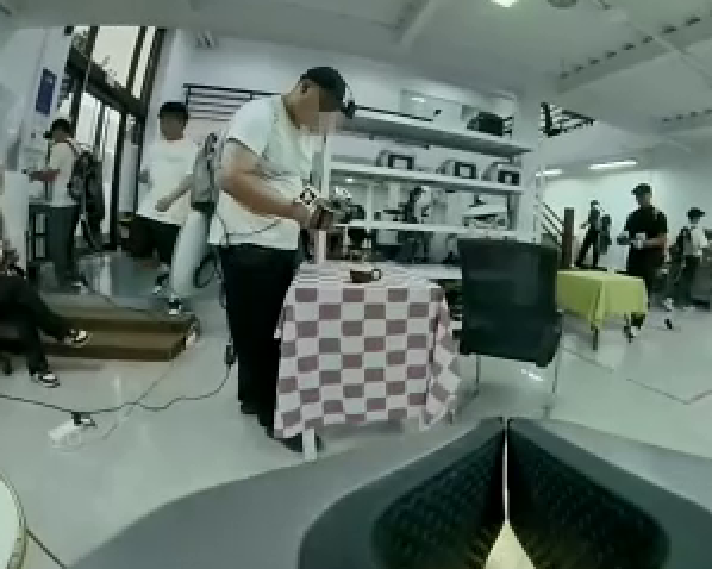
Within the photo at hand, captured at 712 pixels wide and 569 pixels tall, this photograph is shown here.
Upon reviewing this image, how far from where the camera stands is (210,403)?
213.8cm

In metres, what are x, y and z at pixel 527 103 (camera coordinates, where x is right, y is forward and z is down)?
(1.895, 3.580, -2.182)

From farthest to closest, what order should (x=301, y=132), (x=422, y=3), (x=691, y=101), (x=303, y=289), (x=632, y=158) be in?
1. (x=632, y=158)
2. (x=691, y=101)
3. (x=422, y=3)
4. (x=301, y=132)
5. (x=303, y=289)

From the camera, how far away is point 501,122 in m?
3.143

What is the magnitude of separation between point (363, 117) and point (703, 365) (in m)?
3.679

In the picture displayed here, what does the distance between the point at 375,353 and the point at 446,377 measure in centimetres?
31.8

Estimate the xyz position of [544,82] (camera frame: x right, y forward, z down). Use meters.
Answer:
(2.103, 3.499, -2.492)

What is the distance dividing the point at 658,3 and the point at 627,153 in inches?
130.44

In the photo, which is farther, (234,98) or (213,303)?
(234,98)

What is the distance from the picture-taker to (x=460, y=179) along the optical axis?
3052mm

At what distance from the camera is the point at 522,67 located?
345.4 centimetres

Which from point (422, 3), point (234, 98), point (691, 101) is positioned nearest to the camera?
point (422, 3)

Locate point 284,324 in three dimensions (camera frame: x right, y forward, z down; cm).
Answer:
(-27.5, 145.6, 15.4)

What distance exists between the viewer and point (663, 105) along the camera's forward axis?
3.243m

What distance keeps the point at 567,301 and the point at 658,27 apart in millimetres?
2825

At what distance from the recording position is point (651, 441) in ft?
4.501

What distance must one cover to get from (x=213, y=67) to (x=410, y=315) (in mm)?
8946

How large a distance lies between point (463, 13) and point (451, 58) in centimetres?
78.5

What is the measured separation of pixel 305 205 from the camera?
1.465 meters

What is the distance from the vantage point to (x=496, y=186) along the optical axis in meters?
3.128

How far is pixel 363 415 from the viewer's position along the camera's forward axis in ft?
5.227

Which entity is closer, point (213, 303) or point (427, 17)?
point (427, 17)

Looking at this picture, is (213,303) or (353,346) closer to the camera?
(353,346)
